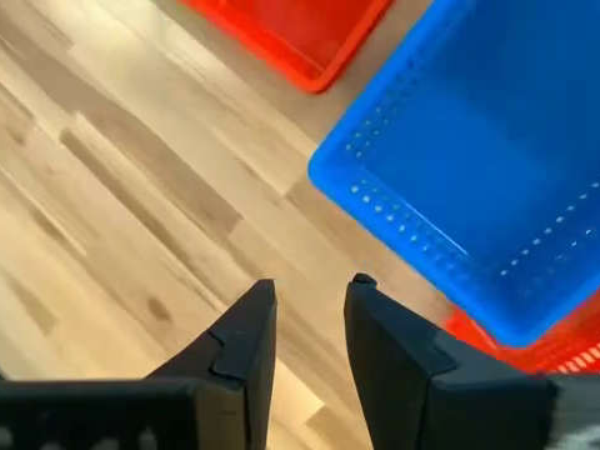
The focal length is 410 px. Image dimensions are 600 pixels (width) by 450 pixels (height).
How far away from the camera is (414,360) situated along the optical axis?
0.066 m

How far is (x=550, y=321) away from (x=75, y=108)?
48.5 centimetres

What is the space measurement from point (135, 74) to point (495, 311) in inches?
16.21

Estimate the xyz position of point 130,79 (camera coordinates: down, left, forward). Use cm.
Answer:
(-15.8, 18.4, 42.6)

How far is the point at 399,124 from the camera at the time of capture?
21.8cm

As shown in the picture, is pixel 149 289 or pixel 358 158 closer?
pixel 358 158

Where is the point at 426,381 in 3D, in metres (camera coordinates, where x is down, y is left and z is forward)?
(0.024, -0.019, 0.062)

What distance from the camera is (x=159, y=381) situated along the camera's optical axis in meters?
0.035

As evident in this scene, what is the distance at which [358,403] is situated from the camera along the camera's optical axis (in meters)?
0.416

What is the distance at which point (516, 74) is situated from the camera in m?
0.204

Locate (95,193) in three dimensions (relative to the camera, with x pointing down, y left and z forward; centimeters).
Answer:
(-3.7, 23.8, 45.4)

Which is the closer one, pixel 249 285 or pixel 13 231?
pixel 249 285

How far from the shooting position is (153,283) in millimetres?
452

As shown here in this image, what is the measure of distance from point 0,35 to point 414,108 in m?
0.509

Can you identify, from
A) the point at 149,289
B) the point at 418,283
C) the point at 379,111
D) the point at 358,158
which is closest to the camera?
the point at 379,111

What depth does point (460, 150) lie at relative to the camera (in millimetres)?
215

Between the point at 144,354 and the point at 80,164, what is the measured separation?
0.236 meters

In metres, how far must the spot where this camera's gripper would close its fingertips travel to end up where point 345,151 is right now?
0.097

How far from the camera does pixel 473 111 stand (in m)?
0.211

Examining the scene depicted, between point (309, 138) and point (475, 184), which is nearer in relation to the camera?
point (475, 184)

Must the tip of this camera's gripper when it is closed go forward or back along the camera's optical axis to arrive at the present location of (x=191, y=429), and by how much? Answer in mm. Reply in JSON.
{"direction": "back", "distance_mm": 75}

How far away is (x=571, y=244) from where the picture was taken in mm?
186

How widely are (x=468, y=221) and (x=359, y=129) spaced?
83mm

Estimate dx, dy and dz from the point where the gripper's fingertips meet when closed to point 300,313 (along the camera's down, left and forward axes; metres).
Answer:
(0.072, 0.003, 0.308)

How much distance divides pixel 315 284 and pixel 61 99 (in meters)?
0.358

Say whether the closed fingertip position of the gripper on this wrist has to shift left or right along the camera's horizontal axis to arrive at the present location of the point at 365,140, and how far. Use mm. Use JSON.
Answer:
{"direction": "right", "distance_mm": 29}

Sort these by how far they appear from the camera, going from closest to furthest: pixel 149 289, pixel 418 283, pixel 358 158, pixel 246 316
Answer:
pixel 246 316 → pixel 358 158 → pixel 418 283 → pixel 149 289
